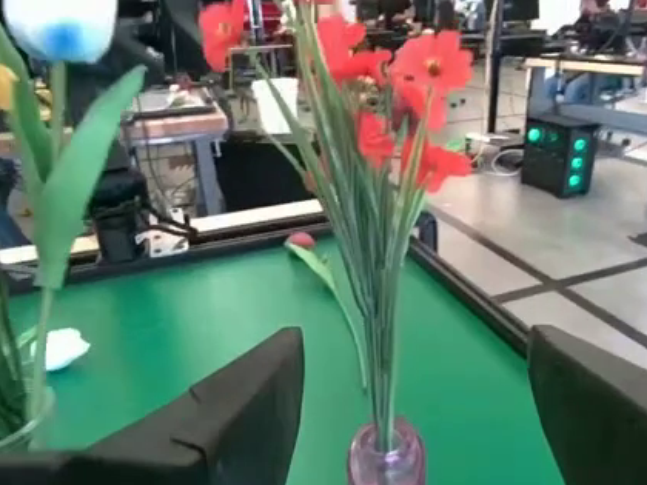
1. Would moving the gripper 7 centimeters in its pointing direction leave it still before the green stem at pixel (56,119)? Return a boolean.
true
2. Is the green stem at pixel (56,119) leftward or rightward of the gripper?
left
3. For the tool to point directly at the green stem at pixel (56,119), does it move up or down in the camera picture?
up
